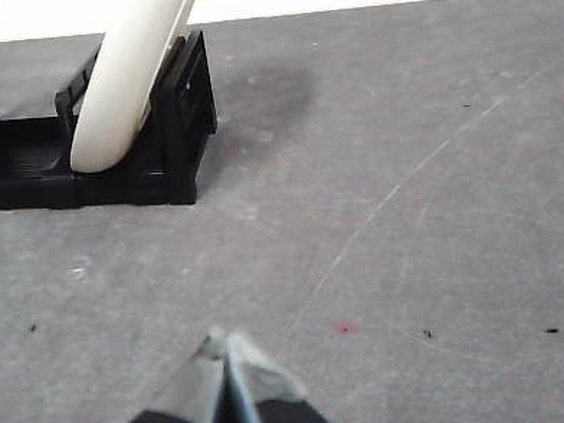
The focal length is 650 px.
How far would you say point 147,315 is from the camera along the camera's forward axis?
1.073 ft

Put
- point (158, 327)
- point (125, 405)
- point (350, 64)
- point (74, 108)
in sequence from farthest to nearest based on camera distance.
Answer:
point (350, 64), point (74, 108), point (158, 327), point (125, 405)

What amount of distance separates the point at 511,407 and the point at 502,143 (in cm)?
22.5

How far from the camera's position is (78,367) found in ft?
0.98

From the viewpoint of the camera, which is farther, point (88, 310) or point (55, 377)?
point (88, 310)

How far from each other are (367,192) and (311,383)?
0.524 feet

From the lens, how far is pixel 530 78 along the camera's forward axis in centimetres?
52.6

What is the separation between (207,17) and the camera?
75.5 centimetres

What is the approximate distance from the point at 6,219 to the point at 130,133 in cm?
11.3

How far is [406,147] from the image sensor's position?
0.45m

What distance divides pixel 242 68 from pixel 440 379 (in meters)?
0.41

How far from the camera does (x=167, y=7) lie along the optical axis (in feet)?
1.13

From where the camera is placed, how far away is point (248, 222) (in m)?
0.39

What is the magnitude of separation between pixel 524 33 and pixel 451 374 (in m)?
0.42

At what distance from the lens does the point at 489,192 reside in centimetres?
39.4

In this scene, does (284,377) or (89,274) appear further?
(89,274)

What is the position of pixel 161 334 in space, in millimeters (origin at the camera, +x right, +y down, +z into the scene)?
(-59, 61, 314)

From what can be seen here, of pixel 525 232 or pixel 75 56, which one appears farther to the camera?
pixel 75 56

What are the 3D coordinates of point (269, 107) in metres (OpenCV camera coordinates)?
(-0.010, -0.085, 0.533)

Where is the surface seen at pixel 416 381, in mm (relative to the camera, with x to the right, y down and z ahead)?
(56, 72, 277)

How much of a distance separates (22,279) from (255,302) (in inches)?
5.47

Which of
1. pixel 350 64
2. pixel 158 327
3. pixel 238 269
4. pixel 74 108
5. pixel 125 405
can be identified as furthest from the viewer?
pixel 350 64

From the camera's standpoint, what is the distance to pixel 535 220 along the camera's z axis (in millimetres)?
366
